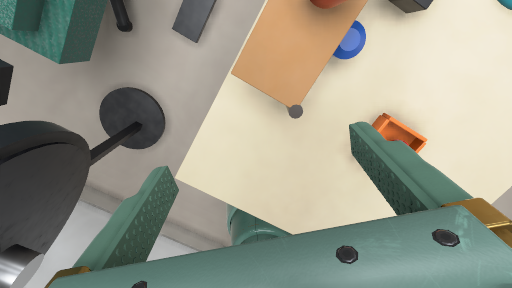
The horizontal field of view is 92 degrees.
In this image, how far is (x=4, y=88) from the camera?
0.553 meters

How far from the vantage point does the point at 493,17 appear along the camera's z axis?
45.2 centimetres

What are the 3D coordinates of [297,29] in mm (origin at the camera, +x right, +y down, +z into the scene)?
(60, -165, 356)

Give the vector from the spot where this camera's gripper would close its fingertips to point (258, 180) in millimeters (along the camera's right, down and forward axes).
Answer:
(4, 77, 437)

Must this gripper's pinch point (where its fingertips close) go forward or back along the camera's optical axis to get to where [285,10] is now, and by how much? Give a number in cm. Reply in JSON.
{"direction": "forward", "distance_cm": 19.5}

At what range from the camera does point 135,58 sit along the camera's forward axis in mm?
1301

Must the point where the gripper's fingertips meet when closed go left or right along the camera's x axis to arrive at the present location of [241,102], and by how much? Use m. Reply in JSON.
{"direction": "left", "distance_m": 0.032}

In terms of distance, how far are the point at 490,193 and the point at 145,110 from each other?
1435 mm

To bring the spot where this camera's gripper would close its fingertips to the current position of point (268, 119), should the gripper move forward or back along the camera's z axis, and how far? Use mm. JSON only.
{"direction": "forward", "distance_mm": 380}

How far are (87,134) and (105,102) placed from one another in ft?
0.874

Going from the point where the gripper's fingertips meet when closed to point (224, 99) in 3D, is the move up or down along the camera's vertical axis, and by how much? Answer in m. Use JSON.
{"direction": "up", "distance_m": 0.102}

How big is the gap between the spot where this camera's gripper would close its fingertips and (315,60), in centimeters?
27.2

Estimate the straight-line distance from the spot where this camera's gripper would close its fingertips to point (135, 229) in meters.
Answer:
0.075

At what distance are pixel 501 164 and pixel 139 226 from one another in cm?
75.8

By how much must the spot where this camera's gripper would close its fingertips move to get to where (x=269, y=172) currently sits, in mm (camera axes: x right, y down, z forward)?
(30, 57, 428)

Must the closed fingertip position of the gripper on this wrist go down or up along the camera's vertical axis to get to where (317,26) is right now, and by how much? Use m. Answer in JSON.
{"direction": "up", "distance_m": 0.177}

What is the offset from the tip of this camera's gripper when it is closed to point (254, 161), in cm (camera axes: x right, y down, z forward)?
(-0.5, 3.1, 41.8)

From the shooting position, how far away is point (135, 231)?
0.360 ft

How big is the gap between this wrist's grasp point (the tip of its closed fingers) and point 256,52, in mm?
261

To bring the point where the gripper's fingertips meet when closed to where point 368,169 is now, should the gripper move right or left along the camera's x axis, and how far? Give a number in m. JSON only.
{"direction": "right", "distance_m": 0.055}
